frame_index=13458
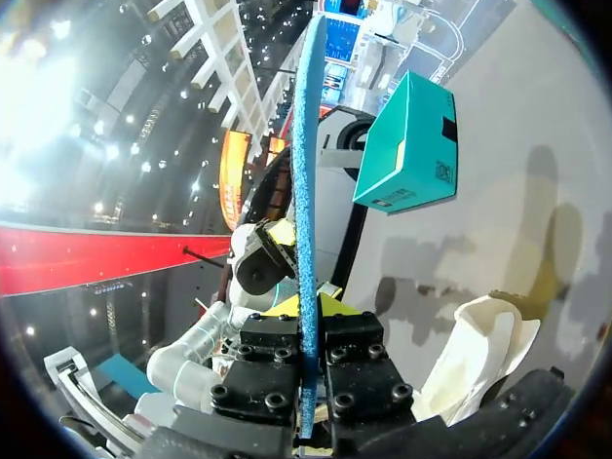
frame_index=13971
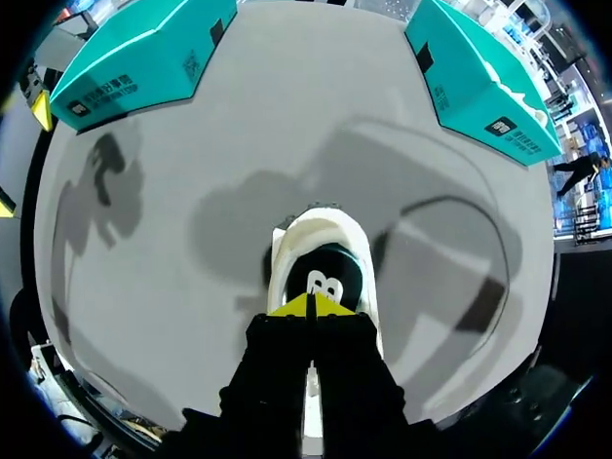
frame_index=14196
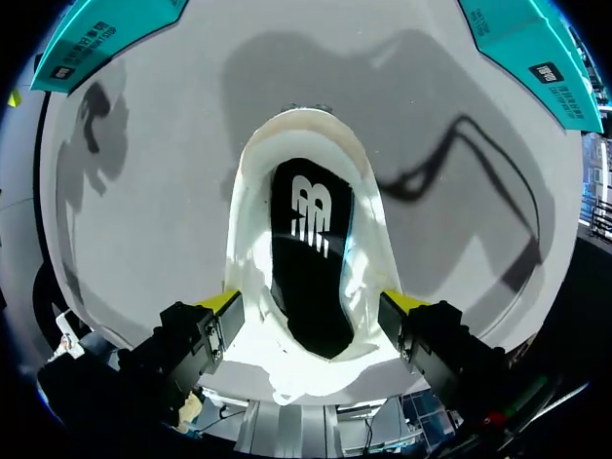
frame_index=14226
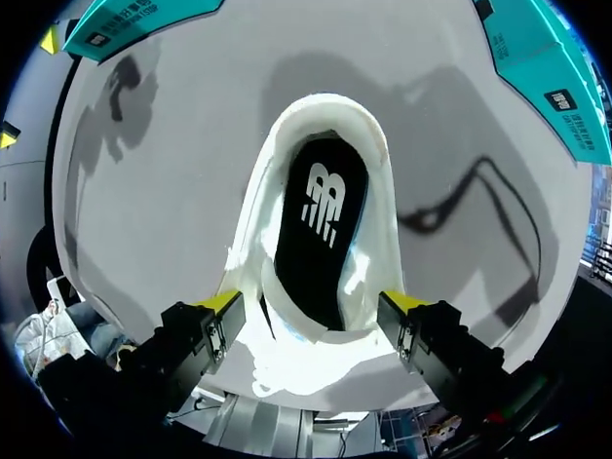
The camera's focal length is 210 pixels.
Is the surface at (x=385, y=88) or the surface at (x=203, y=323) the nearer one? The surface at (x=203, y=323)
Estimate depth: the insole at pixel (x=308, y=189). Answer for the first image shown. Around 8 cm
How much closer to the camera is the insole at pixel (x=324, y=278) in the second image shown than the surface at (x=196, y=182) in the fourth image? 4 cm
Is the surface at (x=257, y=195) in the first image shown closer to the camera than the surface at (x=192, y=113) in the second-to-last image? No
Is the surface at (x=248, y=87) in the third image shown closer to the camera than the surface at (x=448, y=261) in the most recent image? Yes
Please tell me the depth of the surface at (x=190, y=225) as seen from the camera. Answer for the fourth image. Around 21 cm
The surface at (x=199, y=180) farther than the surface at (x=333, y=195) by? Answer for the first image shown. Around 329 cm
